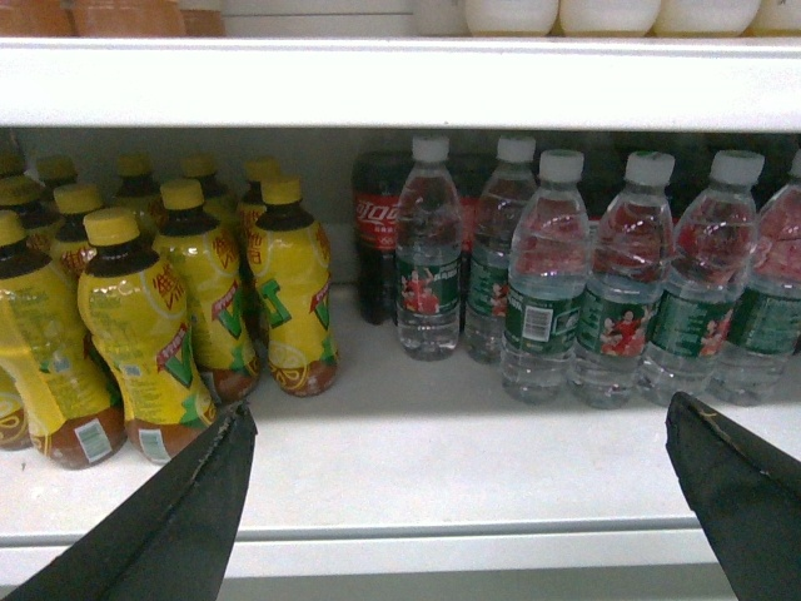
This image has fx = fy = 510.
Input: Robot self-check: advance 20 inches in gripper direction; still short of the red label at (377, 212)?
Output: No.
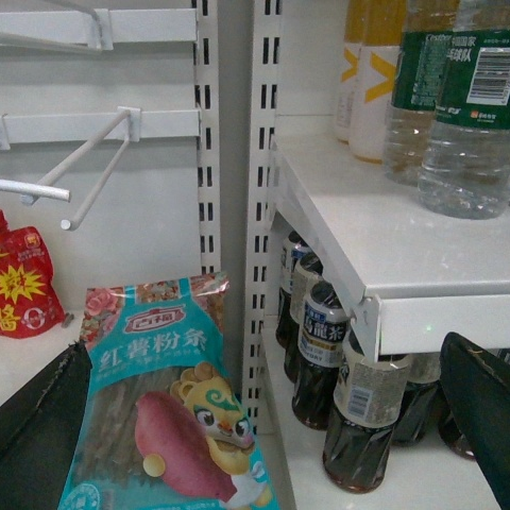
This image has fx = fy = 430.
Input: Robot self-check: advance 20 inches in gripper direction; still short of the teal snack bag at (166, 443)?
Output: No.
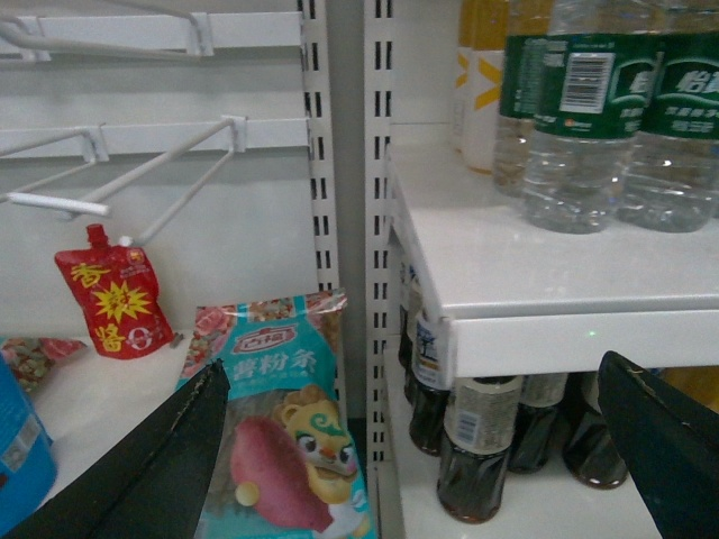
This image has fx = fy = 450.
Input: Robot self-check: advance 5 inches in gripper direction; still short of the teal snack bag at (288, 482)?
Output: Yes.
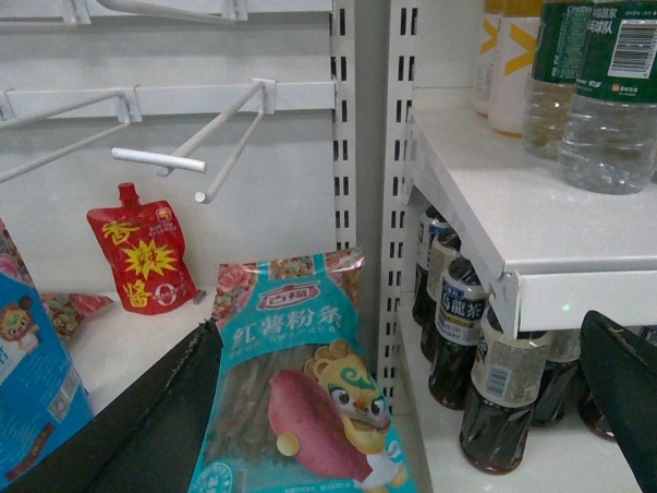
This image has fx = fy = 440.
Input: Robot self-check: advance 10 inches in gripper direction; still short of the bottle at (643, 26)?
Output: No.
